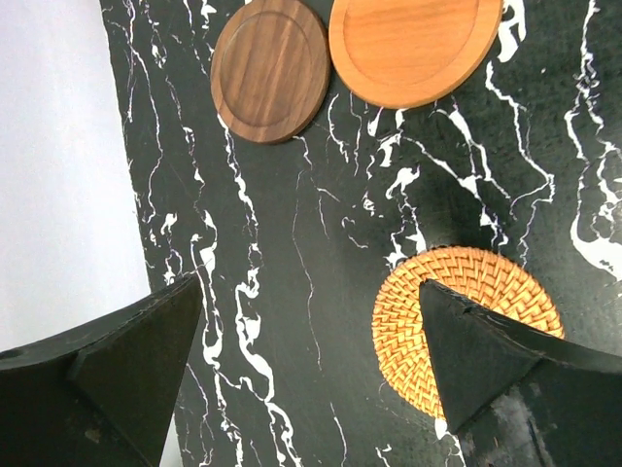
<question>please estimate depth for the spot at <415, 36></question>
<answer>~19.4 cm</answer>
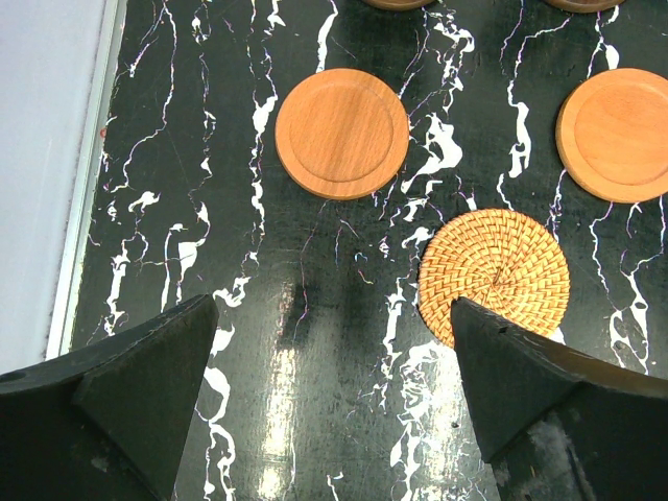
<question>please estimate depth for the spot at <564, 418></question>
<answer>~7.4 cm</answer>
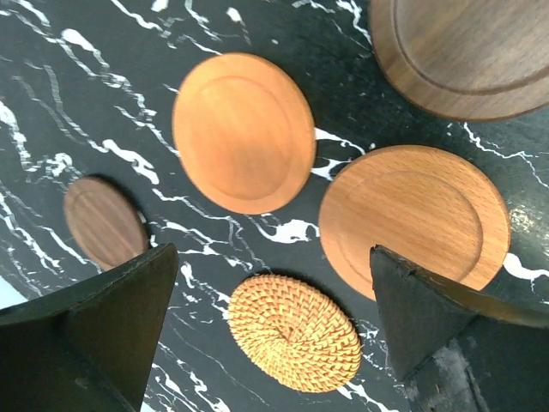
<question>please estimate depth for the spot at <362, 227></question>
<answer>~17.8 cm</answer>
